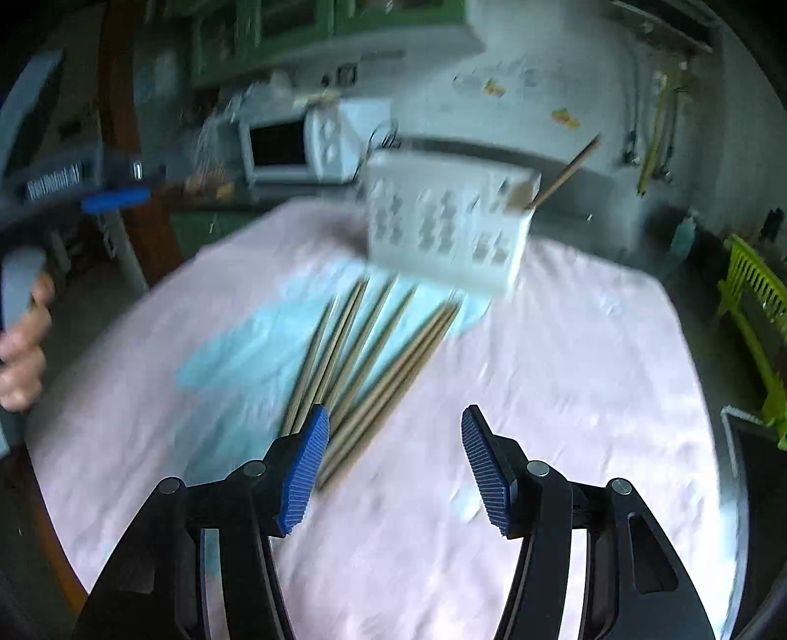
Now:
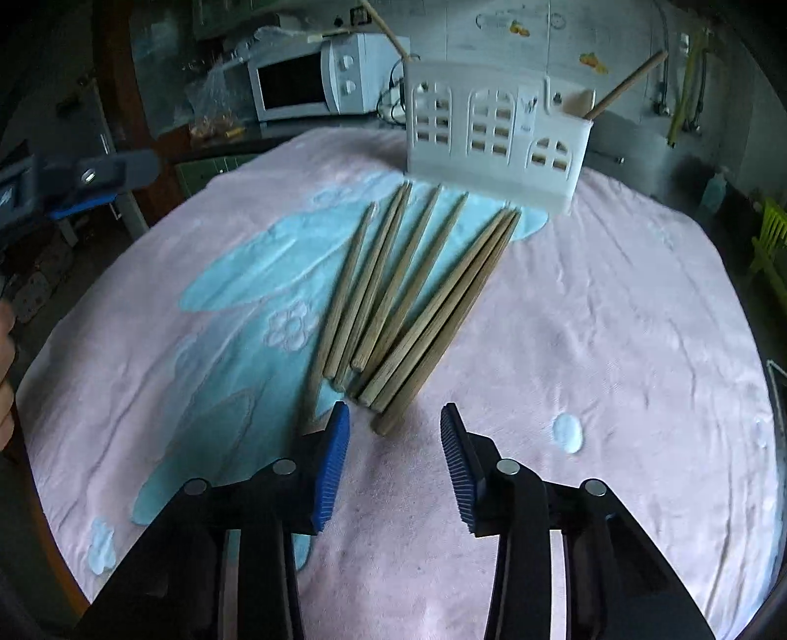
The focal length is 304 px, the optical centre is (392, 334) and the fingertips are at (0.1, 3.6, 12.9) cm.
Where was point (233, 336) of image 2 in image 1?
[219, 419]
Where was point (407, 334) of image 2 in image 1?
[346, 423]
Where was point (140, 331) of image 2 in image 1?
[145, 397]
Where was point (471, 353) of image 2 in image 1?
[393, 441]
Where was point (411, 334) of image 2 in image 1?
[350, 423]
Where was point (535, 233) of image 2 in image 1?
[472, 323]
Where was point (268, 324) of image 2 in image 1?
[245, 412]
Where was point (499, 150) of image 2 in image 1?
[446, 244]
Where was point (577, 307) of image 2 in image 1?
[494, 397]
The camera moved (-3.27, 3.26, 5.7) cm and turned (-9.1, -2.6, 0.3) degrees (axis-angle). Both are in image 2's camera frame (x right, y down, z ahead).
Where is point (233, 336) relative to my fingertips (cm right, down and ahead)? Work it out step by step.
In image 1: (219, 419)
Lens distortion: too large to triangulate
Depth ~ 18.1 cm
Right of the camera ~ -10.5 cm
Down from the camera ~ 0.2 cm
Offset = (right, down, depth) - fingertips = (-10.5, 0.2, 18.1) - (0.1, 3.6, 12.9) = (-10.6, -3.4, 5.2) cm
Between the fingers? no
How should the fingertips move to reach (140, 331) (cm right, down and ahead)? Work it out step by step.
In image 1: (145, 397)
Lens distortion: too large to triangulate
Depth ~ 18.6 cm
Right of the camera ~ -20.8 cm
Down from the camera ~ -0.3 cm
Offset = (right, down, depth) - fingertips = (-20.8, -0.3, 18.6) - (0.1, 3.6, 12.9) = (-20.9, -3.9, 5.7) cm
Between the fingers? no
